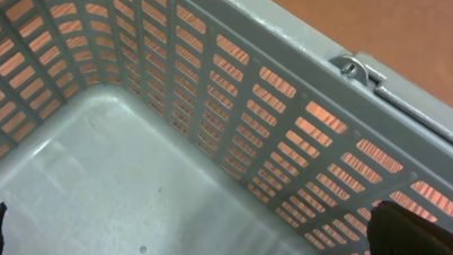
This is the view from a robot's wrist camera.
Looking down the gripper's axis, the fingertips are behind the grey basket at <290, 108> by 143 mm.
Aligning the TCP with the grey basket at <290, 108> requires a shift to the right.
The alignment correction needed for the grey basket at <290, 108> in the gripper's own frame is 62 mm right and 45 mm down.
